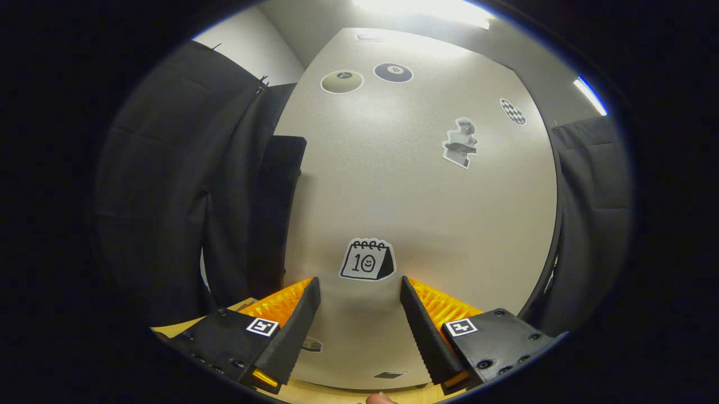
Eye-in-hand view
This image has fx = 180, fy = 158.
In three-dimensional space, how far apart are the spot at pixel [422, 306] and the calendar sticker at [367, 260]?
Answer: Best guess: 6.6 cm.
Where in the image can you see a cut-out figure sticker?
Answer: [460, 142]
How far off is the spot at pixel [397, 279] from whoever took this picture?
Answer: 14.2 cm, roughly.
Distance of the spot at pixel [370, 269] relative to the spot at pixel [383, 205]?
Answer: ~6.3 cm
